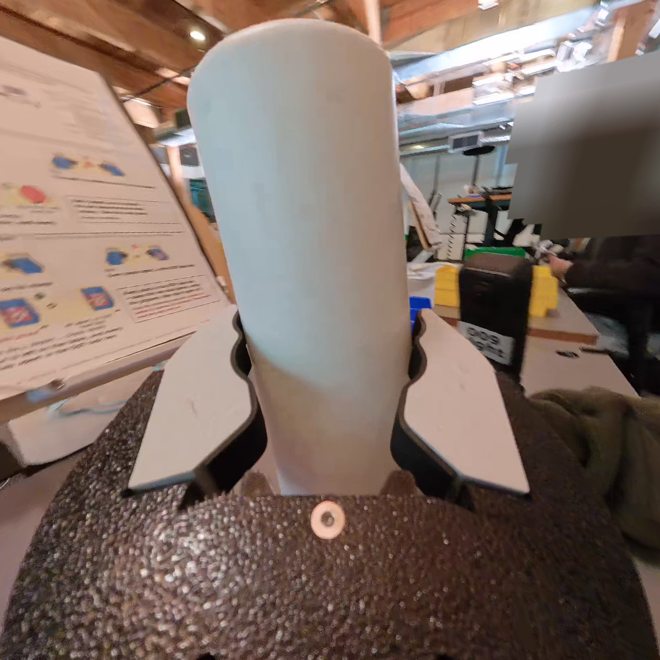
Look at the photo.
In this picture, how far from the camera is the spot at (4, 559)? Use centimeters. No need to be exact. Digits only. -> 21
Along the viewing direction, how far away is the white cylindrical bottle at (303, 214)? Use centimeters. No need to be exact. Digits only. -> 8
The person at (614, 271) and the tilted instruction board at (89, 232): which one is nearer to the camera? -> tilted instruction board
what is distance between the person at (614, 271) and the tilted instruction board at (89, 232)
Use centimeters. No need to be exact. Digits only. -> 122
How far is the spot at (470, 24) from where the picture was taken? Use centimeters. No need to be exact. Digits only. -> 264
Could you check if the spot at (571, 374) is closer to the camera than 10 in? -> No.
